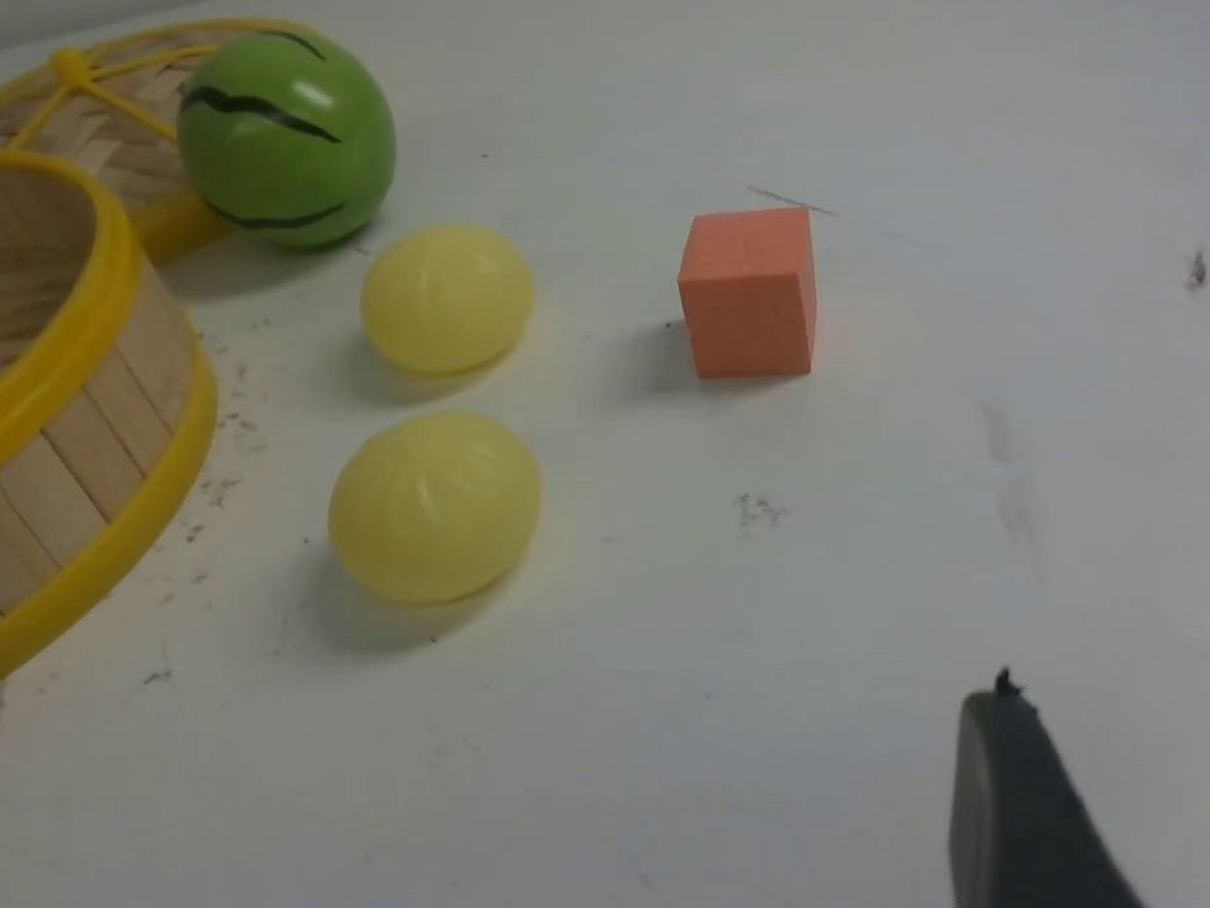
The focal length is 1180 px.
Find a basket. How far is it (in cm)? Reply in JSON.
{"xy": [7, 381], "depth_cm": 30.4}
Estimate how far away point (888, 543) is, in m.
0.295
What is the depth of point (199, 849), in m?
0.268
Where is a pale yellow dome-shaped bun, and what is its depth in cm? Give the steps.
Pixel: (437, 486)
Opposite edges: (338, 557), (532, 460)
Size in pixels = sqrt((532 - 338)^2 + (557 - 460)^2) = 217 px
Actual size ≈ 5.4 cm
Distance = focal length * actual size / size in pixels = 1180 * 5.4 / 217 = 29.4 cm
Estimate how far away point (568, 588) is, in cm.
30.4
